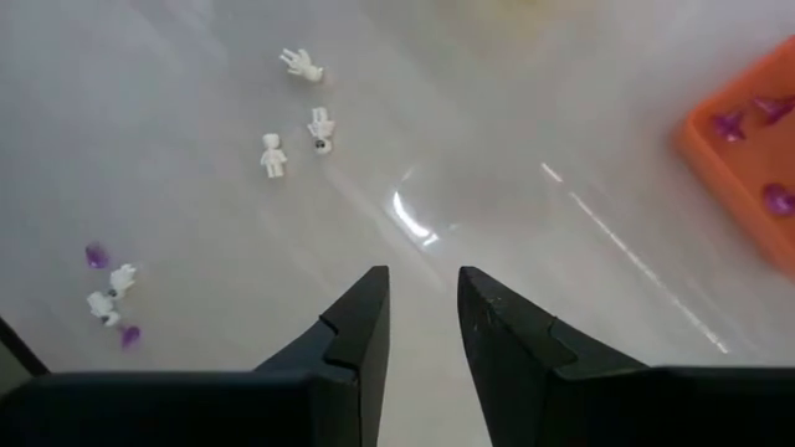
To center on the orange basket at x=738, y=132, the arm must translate right.
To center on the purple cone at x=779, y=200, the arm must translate right.
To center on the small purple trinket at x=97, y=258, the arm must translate left.
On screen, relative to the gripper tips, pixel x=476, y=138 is higher.
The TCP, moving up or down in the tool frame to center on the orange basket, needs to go 1.9 centimetres up.
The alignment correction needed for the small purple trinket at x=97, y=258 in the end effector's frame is 29.1 centimetres left and 11.0 centimetres down.
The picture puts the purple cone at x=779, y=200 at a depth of 26.2 centimetres.
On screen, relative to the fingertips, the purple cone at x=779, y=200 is higher.
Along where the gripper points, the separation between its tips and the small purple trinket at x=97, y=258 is 24.6 centimetres.
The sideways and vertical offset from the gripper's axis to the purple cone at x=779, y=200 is 24.2 centimetres right and 2.3 centimetres down.
